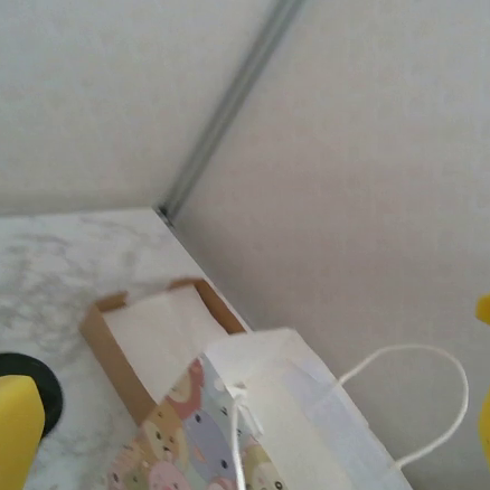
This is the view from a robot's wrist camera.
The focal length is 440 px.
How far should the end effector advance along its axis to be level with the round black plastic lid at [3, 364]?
about 0.220 metres
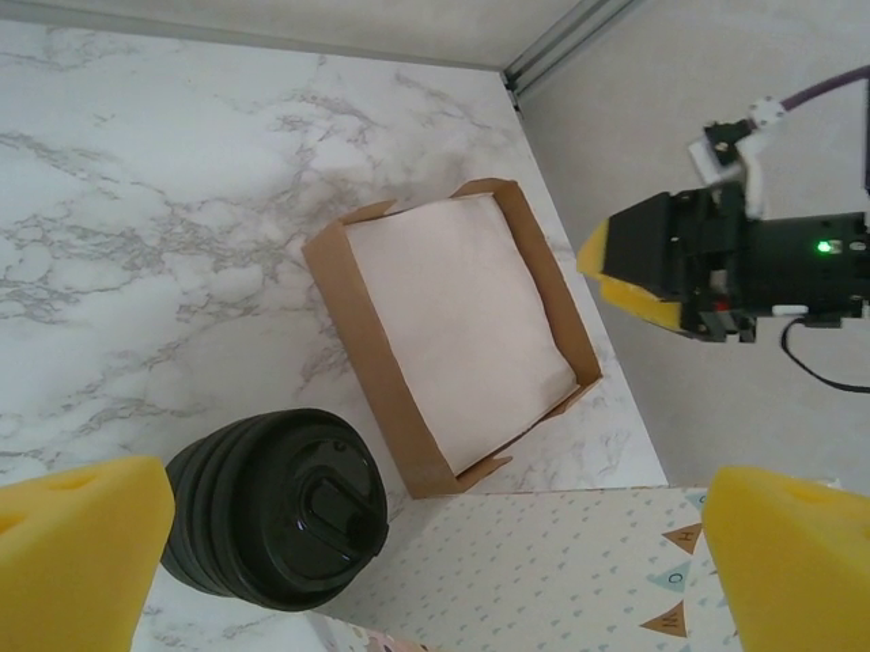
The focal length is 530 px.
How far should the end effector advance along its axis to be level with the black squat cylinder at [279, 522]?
about 0.081 metres
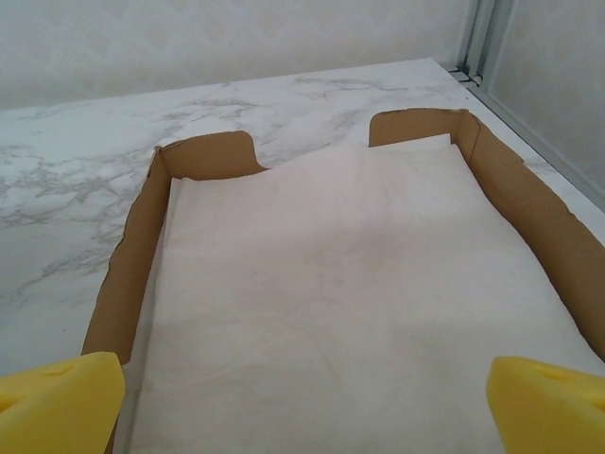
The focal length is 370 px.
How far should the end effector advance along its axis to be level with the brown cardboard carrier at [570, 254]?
about 0.083 metres
